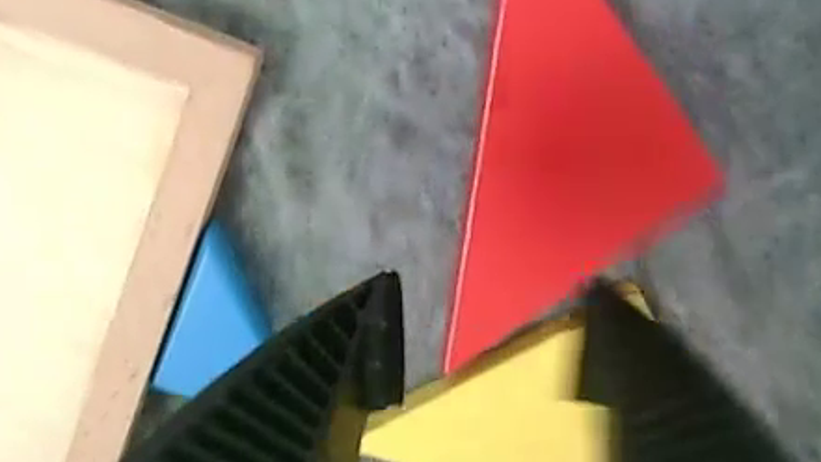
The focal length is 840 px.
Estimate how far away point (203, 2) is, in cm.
15.9
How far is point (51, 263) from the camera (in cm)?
16.6
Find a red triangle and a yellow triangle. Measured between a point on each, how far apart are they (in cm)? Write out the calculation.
Red triangle: at (572, 136), depth ≈ 16.5 cm
Yellow triangle: at (497, 423), depth ≈ 17.7 cm
Gap in the image plane ≈ 6.2 cm
Depth gap = 17.7 - 16.5 = 1.2 cm
Total distance = √(gap in the image plane² + depth gap²) = √(6.2² + 1.2²) = 6.3 cm
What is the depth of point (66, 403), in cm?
17.3
